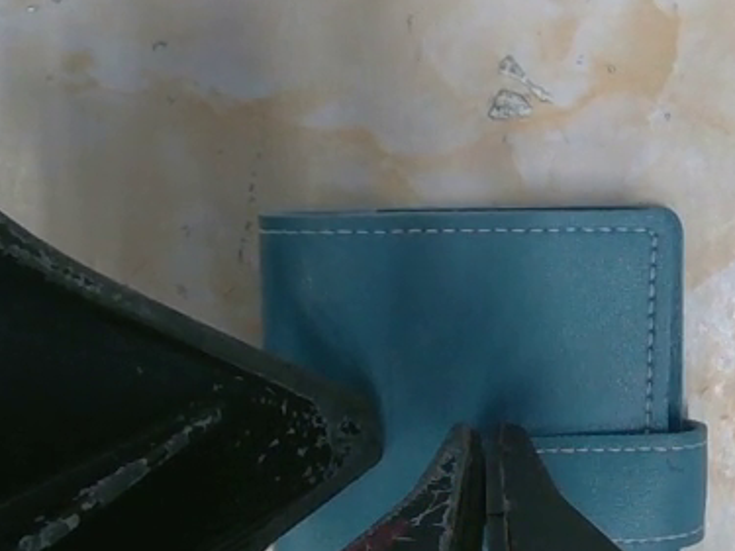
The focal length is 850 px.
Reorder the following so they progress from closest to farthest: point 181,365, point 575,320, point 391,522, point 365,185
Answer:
point 391,522 < point 181,365 < point 575,320 < point 365,185

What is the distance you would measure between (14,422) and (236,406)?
0.032 metres

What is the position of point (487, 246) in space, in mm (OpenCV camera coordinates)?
(21, -5, 149)

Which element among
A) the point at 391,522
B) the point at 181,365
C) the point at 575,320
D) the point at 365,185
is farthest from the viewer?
the point at 365,185

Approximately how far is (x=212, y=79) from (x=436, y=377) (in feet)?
0.237

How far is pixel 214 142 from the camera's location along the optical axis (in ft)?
0.569

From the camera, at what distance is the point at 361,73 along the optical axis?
0.167m

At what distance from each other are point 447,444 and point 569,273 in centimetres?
4.0

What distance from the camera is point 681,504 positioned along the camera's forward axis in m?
0.146

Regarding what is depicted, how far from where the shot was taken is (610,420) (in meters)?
0.149

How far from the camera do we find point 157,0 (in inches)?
6.83

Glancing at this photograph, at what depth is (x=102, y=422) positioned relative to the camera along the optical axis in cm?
11.5

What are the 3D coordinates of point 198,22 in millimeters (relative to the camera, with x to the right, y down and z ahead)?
(-31, -48, 172)

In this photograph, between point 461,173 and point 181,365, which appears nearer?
point 181,365

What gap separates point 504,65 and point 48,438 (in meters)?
0.102

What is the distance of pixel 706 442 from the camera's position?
0.147 m

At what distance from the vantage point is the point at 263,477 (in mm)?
133

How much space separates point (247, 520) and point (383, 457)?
0.107 feet

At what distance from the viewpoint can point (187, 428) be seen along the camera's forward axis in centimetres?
12.3

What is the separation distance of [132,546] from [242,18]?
101mm

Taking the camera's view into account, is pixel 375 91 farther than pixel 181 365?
Yes

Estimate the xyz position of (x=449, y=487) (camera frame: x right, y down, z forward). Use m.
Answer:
(0.011, 0.027, 0.108)
